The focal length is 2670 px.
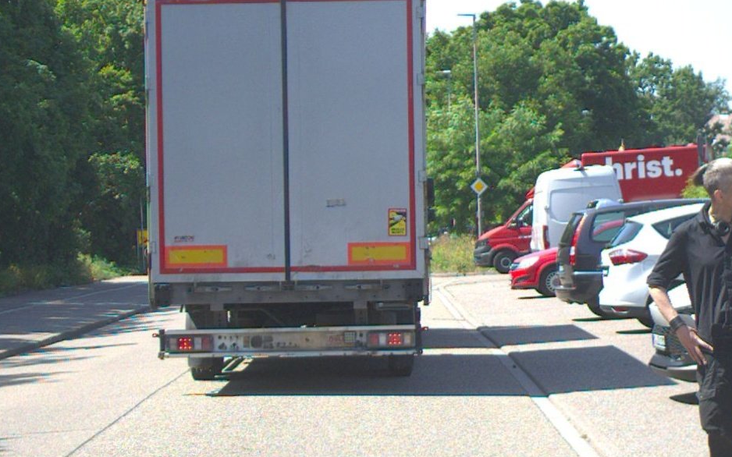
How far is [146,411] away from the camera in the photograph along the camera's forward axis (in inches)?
880

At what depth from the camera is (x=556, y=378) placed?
26.3 metres

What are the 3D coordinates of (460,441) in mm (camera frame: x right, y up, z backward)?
(675, -1523, -19217)

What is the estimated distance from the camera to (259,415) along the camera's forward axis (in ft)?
71.3

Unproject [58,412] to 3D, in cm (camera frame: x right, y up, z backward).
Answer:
(-265, -157, -2298)

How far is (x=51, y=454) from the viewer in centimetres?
1832

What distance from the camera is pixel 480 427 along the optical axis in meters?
20.6

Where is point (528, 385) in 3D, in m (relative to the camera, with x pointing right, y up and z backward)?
(1.54, -1.48, -25.34)

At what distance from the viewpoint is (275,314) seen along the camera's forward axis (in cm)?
2724

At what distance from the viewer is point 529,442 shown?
1915cm

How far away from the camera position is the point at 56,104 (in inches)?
2754

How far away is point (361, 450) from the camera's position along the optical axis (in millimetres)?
18300
